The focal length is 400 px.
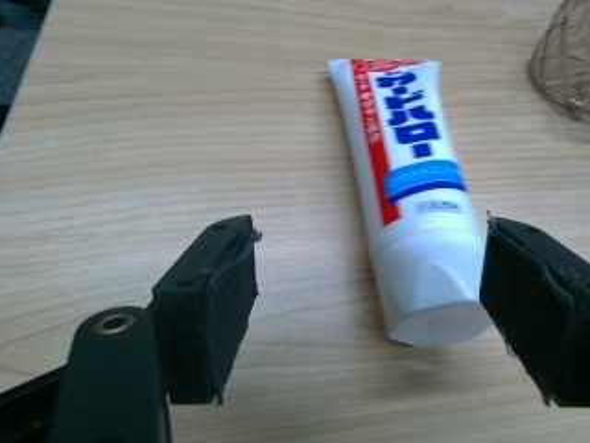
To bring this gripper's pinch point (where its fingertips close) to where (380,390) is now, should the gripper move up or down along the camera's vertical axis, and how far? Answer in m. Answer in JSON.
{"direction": "down", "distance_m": 0.051}

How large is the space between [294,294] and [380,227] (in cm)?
4.1

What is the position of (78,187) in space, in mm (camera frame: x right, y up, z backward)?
(-87, 14, -168)

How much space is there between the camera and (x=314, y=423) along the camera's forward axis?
0.126 meters

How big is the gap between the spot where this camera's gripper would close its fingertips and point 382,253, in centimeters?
2.2

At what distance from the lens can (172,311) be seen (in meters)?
0.070

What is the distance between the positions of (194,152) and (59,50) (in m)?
0.097

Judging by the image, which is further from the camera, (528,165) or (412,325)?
(528,165)

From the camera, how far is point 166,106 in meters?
0.198

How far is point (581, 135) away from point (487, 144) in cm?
6.4

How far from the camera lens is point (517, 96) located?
0.229 metres

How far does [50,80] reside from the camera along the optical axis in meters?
0.200

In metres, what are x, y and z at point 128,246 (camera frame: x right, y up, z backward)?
(-0.062, -0.009, -0.156)

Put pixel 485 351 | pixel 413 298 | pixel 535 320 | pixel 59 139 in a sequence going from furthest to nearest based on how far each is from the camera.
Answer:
pixel 59 139 → pixel 485 351 → pixel 413 298 → pixel 535 320

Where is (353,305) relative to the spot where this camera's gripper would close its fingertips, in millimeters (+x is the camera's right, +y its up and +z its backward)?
(1, -25, -38)

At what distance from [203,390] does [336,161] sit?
13.4 cm

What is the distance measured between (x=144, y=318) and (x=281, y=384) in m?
0.078

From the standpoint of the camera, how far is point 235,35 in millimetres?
234

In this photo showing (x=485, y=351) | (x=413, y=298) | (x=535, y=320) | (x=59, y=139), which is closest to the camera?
(x=535, y=320)

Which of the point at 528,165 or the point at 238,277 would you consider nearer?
the point at 238,277

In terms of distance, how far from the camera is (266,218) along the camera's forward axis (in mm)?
167

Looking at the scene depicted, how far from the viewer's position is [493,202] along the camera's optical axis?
0.182 metres

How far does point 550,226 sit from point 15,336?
21.6 cm

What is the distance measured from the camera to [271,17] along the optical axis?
0.812 ft

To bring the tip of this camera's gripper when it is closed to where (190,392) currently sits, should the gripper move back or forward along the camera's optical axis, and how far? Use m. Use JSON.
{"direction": "back", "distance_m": 0.038}

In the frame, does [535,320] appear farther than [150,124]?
No

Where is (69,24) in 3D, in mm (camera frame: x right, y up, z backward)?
(-121, 106, -225)
